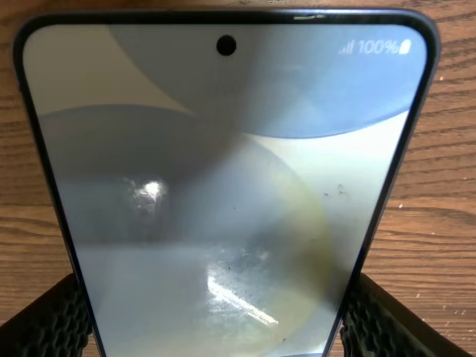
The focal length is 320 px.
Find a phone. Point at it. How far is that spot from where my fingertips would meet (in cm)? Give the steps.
Where the fingertips would meet: pixel (202, 293), depth ≈ 9.5 cm
Phone: pixel (224, 178), depth ≈ 7.0 cm
Ahead = object depth − fingertip depth = 7.0 − 9.5 = -2.5 cm
Right of the fingertips ≈ 0.5 cm
Down from the fingertips ≈ -3.4 cm
Total distance = √(ahead² + right² + down²) = √((-2.5)² + 0.5² + (-3.4)²) = 4.2 cm
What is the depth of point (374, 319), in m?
0.073
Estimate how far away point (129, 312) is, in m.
0.092
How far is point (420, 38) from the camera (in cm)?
5.4
